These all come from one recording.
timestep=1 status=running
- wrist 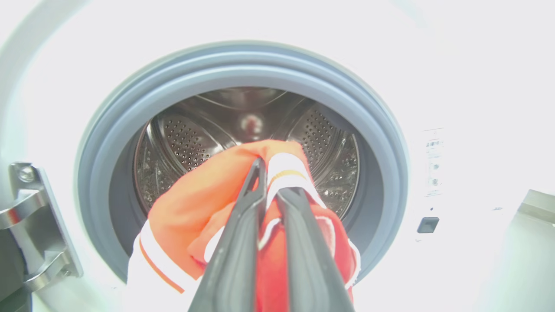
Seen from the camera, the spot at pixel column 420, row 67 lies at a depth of 18.2 cm.
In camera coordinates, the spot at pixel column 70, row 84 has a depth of 16.9 cm.
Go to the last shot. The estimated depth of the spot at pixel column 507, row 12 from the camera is 15.9 cm.
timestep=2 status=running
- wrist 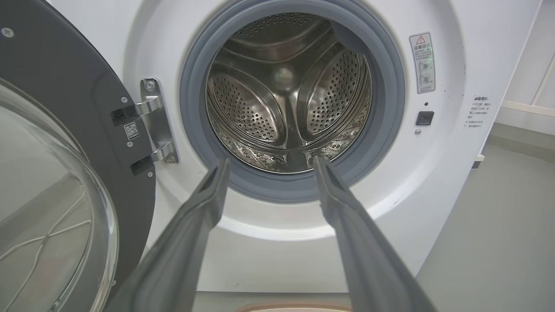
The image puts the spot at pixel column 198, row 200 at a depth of 8.3 cm.
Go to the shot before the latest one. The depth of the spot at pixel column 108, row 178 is 20.3 cm.
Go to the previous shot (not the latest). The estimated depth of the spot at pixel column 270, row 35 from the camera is 16.8 cm.
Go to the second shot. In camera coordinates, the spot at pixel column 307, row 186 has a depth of 41.1 cm.
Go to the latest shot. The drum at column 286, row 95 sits 69.7 cm from the camera.
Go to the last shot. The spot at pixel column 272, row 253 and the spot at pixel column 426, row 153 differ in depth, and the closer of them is the spot at pixel column 426, row 153.
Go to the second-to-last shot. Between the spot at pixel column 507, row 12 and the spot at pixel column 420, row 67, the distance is 7.7 cm.
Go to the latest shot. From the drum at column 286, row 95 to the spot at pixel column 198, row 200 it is 64.9 cm.
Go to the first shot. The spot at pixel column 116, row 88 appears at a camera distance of 17.4 cm.
